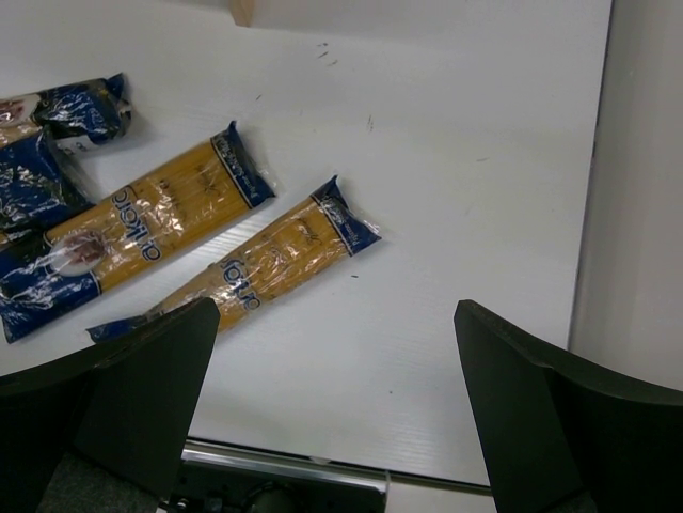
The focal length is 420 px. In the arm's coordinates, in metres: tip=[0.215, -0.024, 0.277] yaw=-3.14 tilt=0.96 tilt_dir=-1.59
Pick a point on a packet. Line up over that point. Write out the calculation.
Packet: pixel (56, 271)
Spot straight below the gripper: (339, 297)
Error right in the picture ≈ -0.267 m
Error up in the picture ≈ 0.021 m
Picture right, in the arm's axes = (cos(yaw), sin(yaw)) = (cos(-3.14), sin(-3.14)) = (-1.000, -0.002)
Picture up, in the arm's axes = (-sin(yaw), cos(yaw)) = (0.002, -1.000)
Move = error right × picture right + error up × picture up = -0.267 × (-1.000, -0.002) + 0.021 × (0.002, -1.000) = (0.267, -0.020) m
New position = tip + move = (0.215, -0.024) + (0.267, -0.020) = (0.482, -0.044) m
Length of the move = √(0.267² + (-0.020)²) = 0.268 m
Already lined up (within 0.02 m)? 0.268 ≥ 0.02, so no
